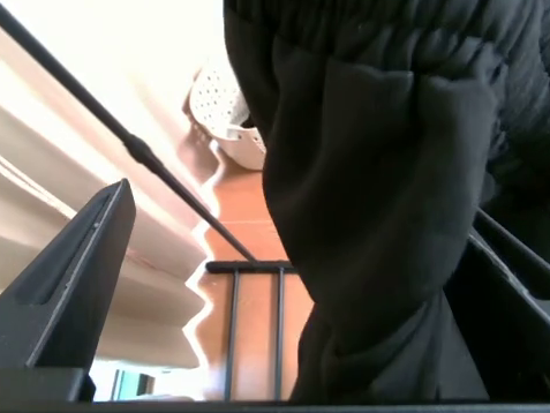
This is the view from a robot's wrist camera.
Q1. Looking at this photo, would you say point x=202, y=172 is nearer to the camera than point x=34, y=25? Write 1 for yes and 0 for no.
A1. 0

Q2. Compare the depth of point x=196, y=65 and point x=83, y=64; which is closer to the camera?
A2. point x=83, y=64

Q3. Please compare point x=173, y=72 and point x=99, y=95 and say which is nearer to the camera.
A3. point x=99, y=95

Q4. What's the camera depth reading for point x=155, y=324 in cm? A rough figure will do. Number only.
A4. 109

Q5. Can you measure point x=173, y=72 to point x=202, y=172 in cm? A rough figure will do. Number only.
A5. 40

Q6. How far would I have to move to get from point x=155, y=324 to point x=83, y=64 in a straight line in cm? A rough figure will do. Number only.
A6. 73

